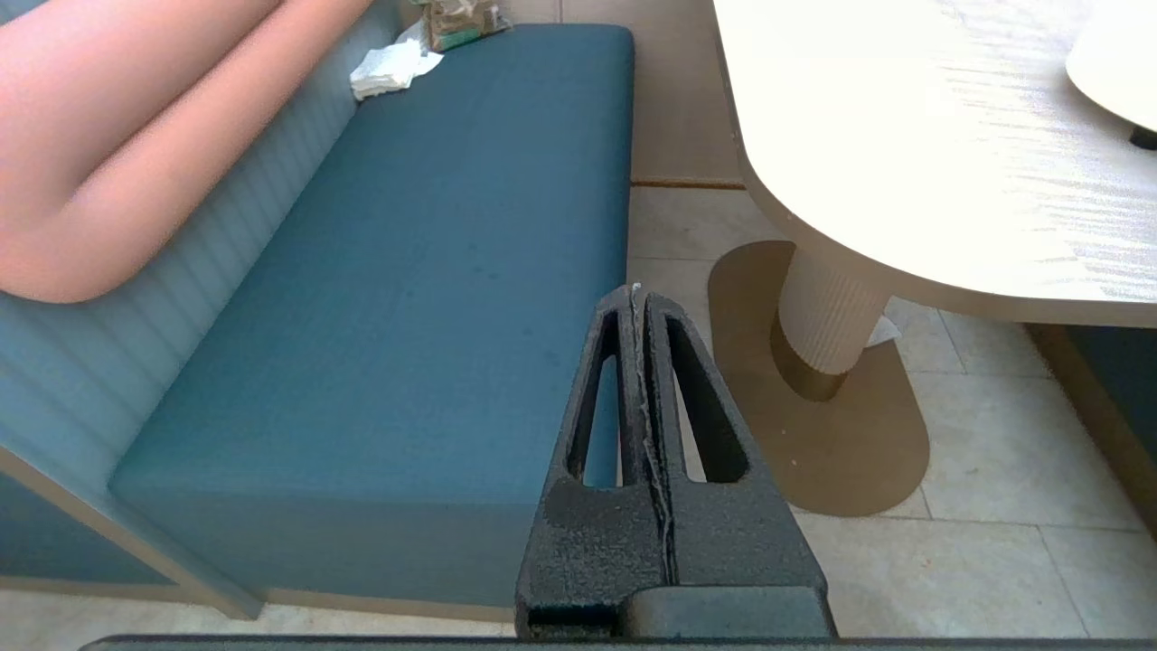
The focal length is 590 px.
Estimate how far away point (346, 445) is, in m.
0.620
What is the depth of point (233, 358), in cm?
70.7
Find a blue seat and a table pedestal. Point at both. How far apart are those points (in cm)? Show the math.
Blue seat: pixel (335, 459), depth ≈ 60.9 cm
Table pedestal: pixel (821, 391), depth ≈ 116.0 cm
Offset across the image ≈ 72.7 cm
Depth offset = 116.0 − 60.9 = 55.1 cm
Straight-line distance = √(offset across the image² + depth offset²) = √(72.7² + 55.1²) = 91.2 cm
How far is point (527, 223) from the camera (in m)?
0.863
